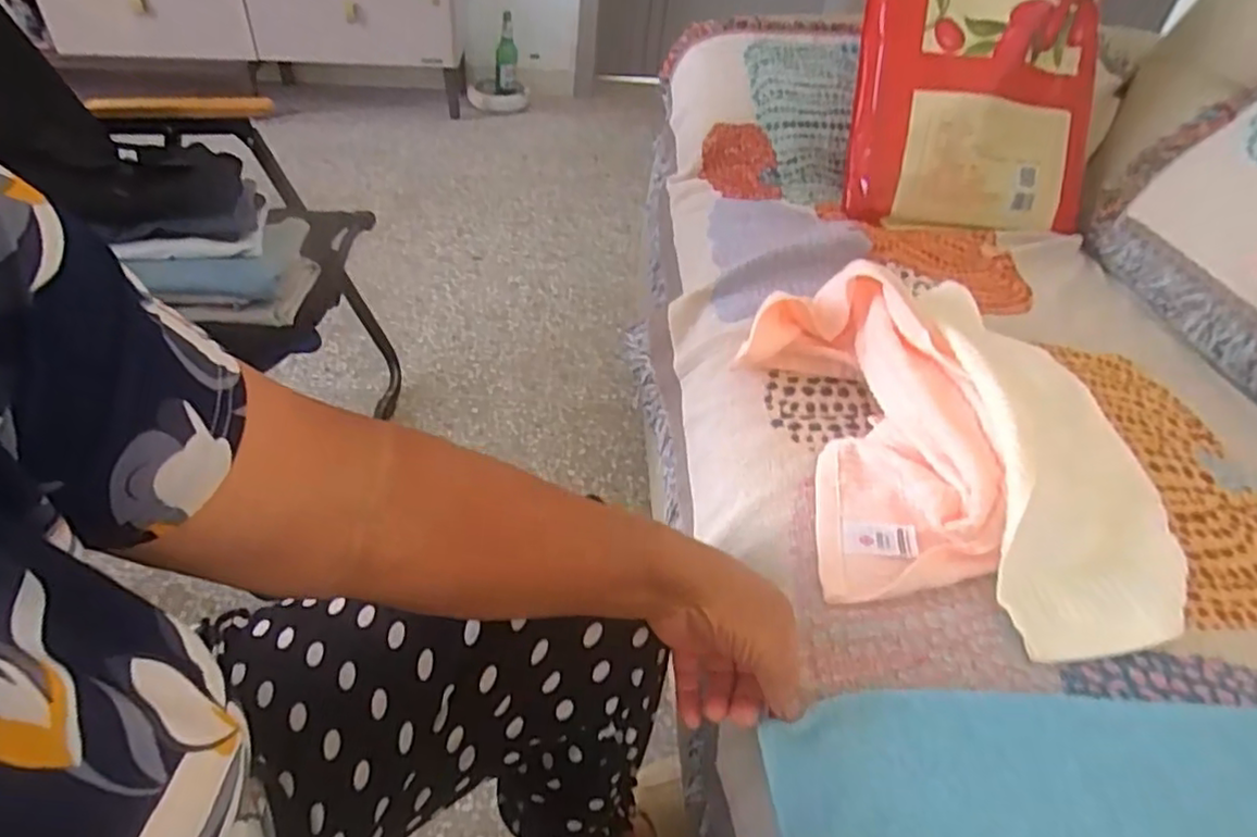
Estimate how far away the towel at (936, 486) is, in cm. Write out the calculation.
Edges: (762, 306), (1181, 633)
Actual size ≈ 41.5 cm
Size in pixels = √((1181 − 762)² + (633 − 306)²) = 531 px
Focal length ≈ 700 px
Distance = focal length × actual size / size in pixels = 700 × 41.5 / 531 = 54.7 cm
